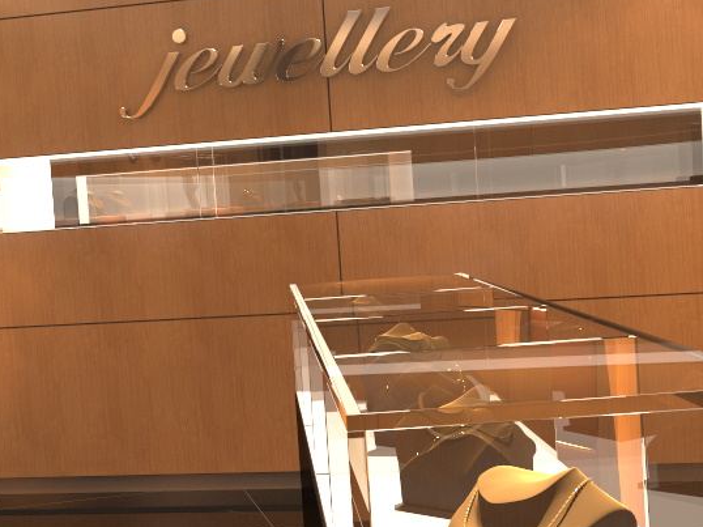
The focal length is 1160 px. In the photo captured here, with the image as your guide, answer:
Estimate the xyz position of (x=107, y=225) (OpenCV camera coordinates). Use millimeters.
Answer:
(-1299, -203, 6094)

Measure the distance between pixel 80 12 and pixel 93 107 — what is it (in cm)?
51

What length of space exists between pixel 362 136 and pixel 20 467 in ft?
8.49

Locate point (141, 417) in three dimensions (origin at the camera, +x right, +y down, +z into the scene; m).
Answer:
(-1.12, 0.83, 6.14)

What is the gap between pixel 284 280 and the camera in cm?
601

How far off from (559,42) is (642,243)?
1064mm

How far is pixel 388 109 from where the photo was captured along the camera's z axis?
5.90m

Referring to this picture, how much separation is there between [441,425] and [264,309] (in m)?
4.52

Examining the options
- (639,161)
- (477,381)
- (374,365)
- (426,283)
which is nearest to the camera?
(477,381)

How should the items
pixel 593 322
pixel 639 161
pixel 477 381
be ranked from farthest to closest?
pixel 639 161 > pixel 593 322 > pixel 477 381

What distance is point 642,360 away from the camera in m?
1.86

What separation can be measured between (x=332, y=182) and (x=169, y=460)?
1.72m

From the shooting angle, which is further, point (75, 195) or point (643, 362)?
point (75, 195)

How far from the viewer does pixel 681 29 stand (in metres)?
5.74

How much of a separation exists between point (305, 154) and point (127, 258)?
1.10 m

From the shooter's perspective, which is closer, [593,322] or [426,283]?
[593,322]

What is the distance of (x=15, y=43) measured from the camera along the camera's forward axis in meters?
6.08

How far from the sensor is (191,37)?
19.6 feet

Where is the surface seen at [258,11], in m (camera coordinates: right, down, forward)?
(-0.48, -1.30, 5.94)

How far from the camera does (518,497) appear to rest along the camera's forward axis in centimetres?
156

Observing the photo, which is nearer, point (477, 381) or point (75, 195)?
point (477, 381)

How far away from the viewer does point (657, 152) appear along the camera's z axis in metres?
5.79

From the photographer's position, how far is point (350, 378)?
1.84 m
